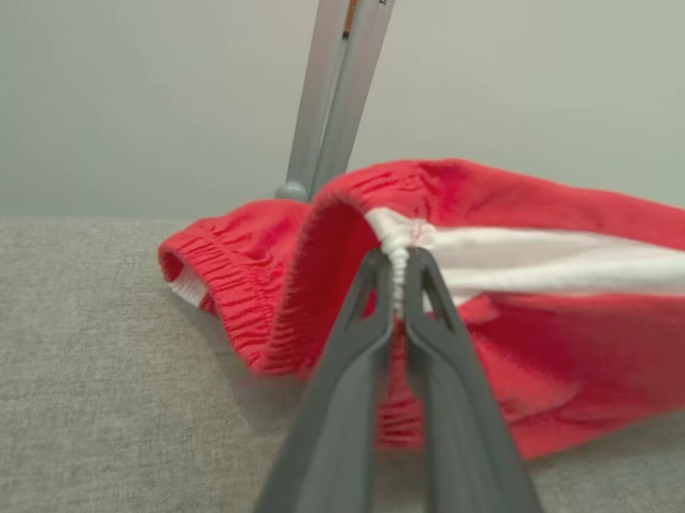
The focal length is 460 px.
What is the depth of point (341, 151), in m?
0.578
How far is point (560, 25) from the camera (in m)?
0.567
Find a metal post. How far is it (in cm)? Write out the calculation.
Pixel: (346, 47)
Endpoints: (310, 48), (377, 62)
Apparent size = √((377 − 310)² + (62 − 48)²) = 68 px
True size ≈ 7.6 cm
Depth = focal length × true size ÷ apparent size = 460 × 7.6 ÷ 68 = 51.4 cm
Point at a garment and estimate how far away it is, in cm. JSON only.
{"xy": [629, 310], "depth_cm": 11.7}
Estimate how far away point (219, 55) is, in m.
0.466
